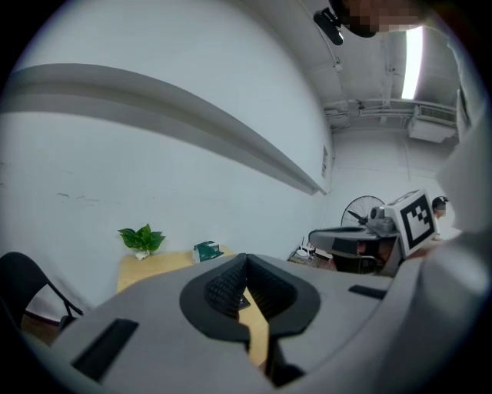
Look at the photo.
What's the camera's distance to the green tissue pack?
55.4 centimetres
